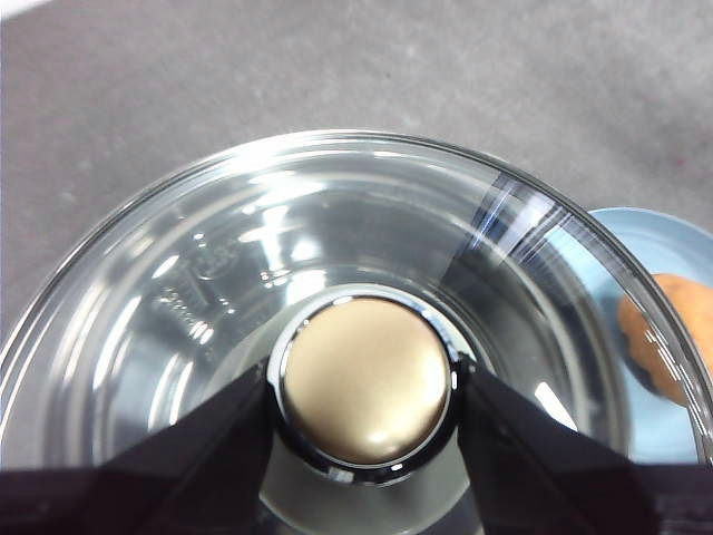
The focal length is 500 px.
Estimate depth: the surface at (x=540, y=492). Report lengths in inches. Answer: 3.1 inches
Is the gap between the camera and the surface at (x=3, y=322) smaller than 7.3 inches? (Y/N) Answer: N
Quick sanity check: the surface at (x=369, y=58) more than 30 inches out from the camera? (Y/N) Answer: N
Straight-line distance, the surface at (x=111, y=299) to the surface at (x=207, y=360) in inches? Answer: 1.6 inches
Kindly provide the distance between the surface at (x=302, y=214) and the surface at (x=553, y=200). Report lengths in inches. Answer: 3.6 inches
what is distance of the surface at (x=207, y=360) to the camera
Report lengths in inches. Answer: 7.5 inches
